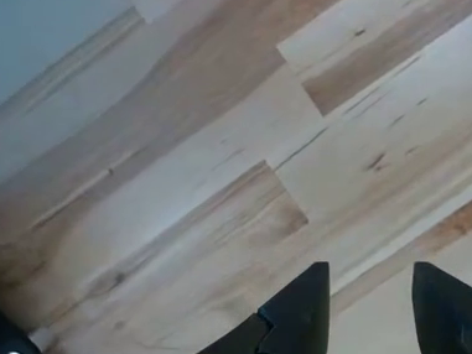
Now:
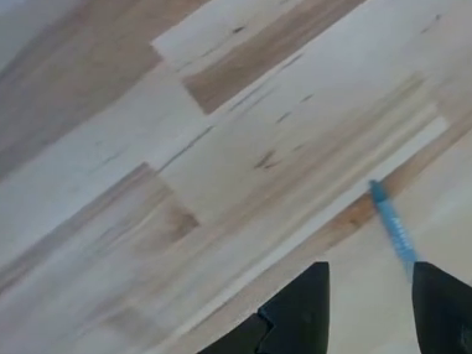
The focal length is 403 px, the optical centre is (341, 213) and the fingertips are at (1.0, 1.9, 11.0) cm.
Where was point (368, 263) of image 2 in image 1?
[471, 271]
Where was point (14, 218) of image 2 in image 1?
[147, 208]
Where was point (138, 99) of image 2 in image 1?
[260, 100]
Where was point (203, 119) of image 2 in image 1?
[320, 120]
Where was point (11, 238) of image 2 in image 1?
[143, 226]
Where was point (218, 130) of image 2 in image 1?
[333, 131]
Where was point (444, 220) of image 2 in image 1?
out of view
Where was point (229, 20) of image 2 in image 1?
[351, 23]
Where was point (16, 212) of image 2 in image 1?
[149, 202]
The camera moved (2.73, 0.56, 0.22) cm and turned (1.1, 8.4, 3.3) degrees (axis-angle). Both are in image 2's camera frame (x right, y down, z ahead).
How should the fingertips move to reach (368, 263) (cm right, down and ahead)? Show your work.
In image 1: (471, 271)
Lens distortion: small
Corrected for the turn = (471, 271) rotated by (-1.1, -8.4, -3.3) degrees = (412, 271)
Disparity in x = 412 - 368 = 44 px
Pixels from centre = 412 - 341 = 71 px
Depth = (focal length × move right - pixels from centre × move ahead) / disparity = (403 × 2.73 - 71 × 0.22) / 44 = (1100.19 - 15.62) / 44 = 1084.57 / 44 = 24.6 cm
Right of the camera = (x - centre x) × depth / focal length = (368 - 341) × 24.6 / 403 = 1.6 cm
Down from the camera = (y - centre y) × depth / focal length = (263 - 213) × 24.6 / 403 = 3.1 cm
Offset = (right, down, depth) - fingertips = (1.6, 3.1, 24.6) - (1.0, 1.9, 11.0) = (0.6, 1.2, 13.6) cm
Would closing now pinch that exact spot? no
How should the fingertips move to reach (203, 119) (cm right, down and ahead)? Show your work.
In image 1: (320, 120)
Lens distortion: small
Corrected for the turn = (320, 120) rotated by (-1.1, -8.4, -3.3) degrees = (255, 129)
Disparity in x = 255 - 203 = 52 px
Pixels from centre = 255 - 341 = -86 px
Depth = (focal length × move right - pixels from centre × move ahead) / disparity = (403 × 2.73 - (-86) × 0.22) / 52 = (1100.19 - (-18.92)) / 52 = 1119.11 / 52 = 21.5 cm
Right of the camera = (x - centre x) × depth / focal length = (203 - 341) × 21.5 / 403 = -7.4 cm
Down from the camera = (y - centre y) × depth / focal length = (119 - 213) × 21.5 / 403 = -5.0 cm
Offset = (right, down, depth) - fingertips = (-7.4, -5.0, 21.5) - (1.0, 1.9, 11.0) = (-8.4, -6.9, 10.5) cm
Would closing now pinch that exact spot? no
